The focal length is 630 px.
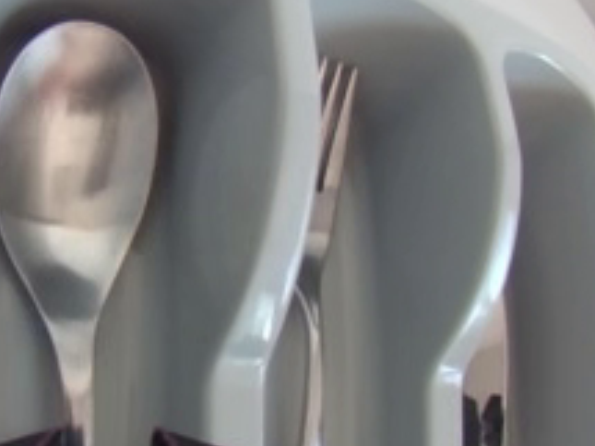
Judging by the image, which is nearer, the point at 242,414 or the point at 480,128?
the point at 242,414

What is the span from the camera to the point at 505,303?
0.693 feet

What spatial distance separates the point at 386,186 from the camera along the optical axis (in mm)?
178

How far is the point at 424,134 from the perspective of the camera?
170 mm

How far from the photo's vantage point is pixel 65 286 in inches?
5.13

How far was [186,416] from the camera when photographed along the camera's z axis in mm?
130

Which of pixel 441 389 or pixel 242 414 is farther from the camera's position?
pixel 441 389

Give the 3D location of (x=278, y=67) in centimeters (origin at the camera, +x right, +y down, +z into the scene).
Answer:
(-0.3, -3.1, 12.4)

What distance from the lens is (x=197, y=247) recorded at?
0.135 metres

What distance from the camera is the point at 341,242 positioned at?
0.586 feet

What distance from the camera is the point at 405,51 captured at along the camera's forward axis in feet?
0.537

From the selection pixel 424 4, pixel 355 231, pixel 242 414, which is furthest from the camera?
pixel 355 231

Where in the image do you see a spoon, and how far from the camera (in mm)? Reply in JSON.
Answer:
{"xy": [73, 142], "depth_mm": 132}

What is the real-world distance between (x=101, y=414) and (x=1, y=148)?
0.064 m

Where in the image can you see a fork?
(319, 228)

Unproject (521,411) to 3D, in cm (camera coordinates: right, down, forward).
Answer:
(7.9, 6.0, 19.8)

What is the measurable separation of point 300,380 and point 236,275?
0.050 meters

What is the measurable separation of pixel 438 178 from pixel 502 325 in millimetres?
66

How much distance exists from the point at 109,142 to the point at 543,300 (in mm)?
149
